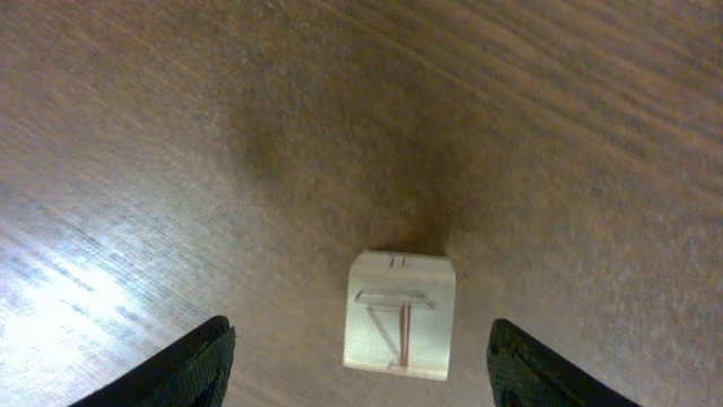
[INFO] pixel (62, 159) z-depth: 6.2 inches.
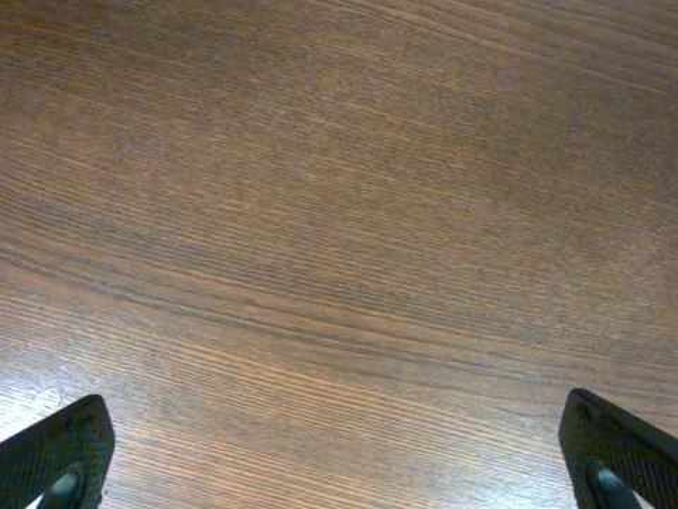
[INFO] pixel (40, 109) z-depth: 8.9 inches.
